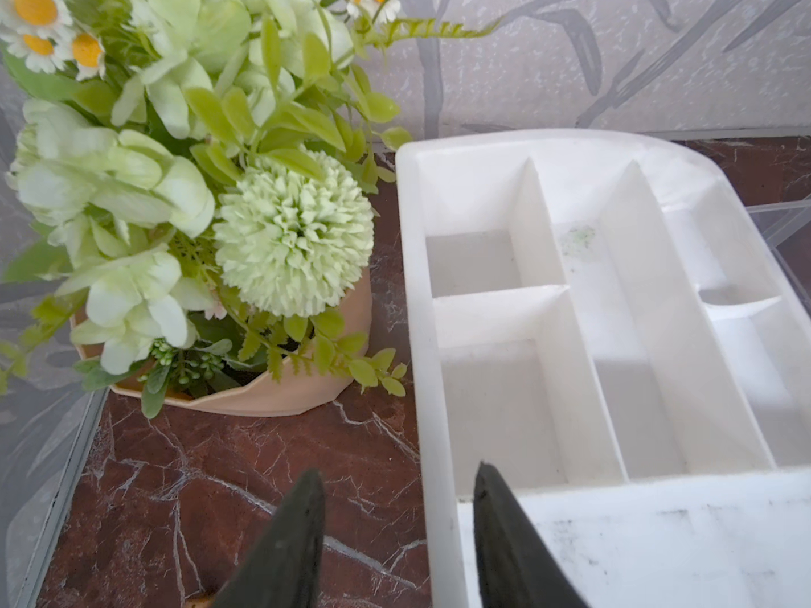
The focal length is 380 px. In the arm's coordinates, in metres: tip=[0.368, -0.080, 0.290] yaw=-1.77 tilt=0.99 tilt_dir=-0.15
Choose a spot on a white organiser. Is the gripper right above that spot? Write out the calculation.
White organiser: pixel (622, 362)
Going straight down, the gripper lands at: (419, 497)
Gap right in the picture ≈ 0.100 m
Gap up in the picture ≈ 0.051 m
Picture right, in the arm's axes = (cos(yaw), sin(yaw)) = (cos(-1.77), sin(-1.77)) = (-0.198, -0.980)
Picture up, in the arm's axes = (-sin(yaw), cos(yaw)) = (0.980, -0.198)
Move = gap right · picture right + gap up · picture up = 0.100 · (-0.198, -0.980) + 0.051 · (0.980, -0.198) = (0.030, -0.108) m
Goal = tip + move = (0.368, -0.080) + (0.030, -0.108) = (0.398, -0.188) m
Length of the move = √(0.030² + (-0.108)²) = 0.112 m
Lined up (within 0.02 m)? 0.112 ≥ 0.02, so no
